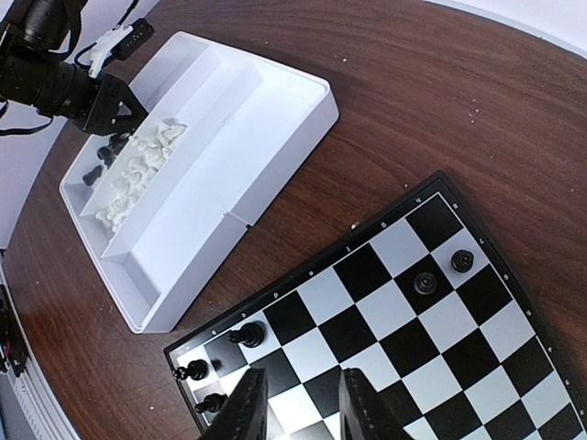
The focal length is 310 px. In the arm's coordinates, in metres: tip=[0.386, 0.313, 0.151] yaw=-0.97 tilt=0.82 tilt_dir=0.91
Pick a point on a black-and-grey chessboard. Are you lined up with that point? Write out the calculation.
Black-and-grey chessboard: pixel (463, 359)
Going straight down, the gripper lands at: (358, 352)
Gap right in the picture ~ 0.072 m
Gap up in the picture ~ -0.012 m
Picture right, in the arm's axes = (cos(yaw), sin(yaw)) = (cos(-0.97), sin(-0.97)) = (0.565, -0.825)
Picture up, in the arm's axes = (-sin(yaw), cos(yaw)) = (0.825, 0.565)
Move = gap right * picture right + gap up * picture up = 0.072 * (0.565, -0.825) + (-0.012) * (0.825, 0.565) = (0.031, -0.066) m
Target = tip + move = (0.386, 0.313) + (0.031, -0.066) = (0.417, 0.247) m
Distance to move = sqrt(0.031**2 + (-0.066)**2) = 0.073 m
Lined up (within 0.02 m)? 0.073 >= 0.02, so no
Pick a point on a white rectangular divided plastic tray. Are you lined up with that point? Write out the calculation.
White rectangular divided plastic tray: pixel (255, 114)
Going straight down, the gripper lands at: (358, 352)
Gap right in the picture ~ -0.087 m
Gap up in the picture ~ 0.225 m
Picture right, in the arm's axes = (cos(yaw), sin(yaw)) = (cos(-0.97), sin(-0.97)) = (0.565, -0.825)
Picture up, in the arm's axes = (-sin(yaw), cos(yaw)) = (0.825, 0.565)
Move = gap right * picture right + gap up * picture up = -0.087 * (0.565, -0.825) + 0.225 * (0.825, 0.565) = (0.136, 0.199) m
Target = tip + move = (0.386, 0.313) + (0.136, 0.199) = (0.522, 0.512) m
Distance to move = sqrt(0.136**2 + 0.199**2) = 0.241 m
Lined up (within 0.02 m)? 0.241 >= 0.02, so no
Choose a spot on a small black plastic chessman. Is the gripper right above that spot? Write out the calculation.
Small black plastic chessman: pixel (251, 335)
Going straight down, the gripper lands at: (358, 352)
Gap right in the picture ~ -0.077 m
Gap up in the picture ~ 0.014 m
Picture right, in the arm's axes = (cos(yaw), sin(yaw)) = (cos(-0.97), sin(-0.97)) = (0.565, -0.825)
Picture up, in the arm's axes = (-sin(yaw), cos(yaw)) = (0.825, 0.565)
Move = gap right * picture right + gap up * picture up = -0.077 * (0.565, -0.825) + 0.014 * (0.825, 0.565) = (-0.032, 0.071) m
Target = tip + move = (0.386, 0.313) + (-0.032, 0.071) = (0.354, 0.384) m
Distance to move = sqrt((-0.032)**2 + 0.071**2) = 0.078 m
Lined up (within 0.02 m)? 0.078 >= 0.02, so no
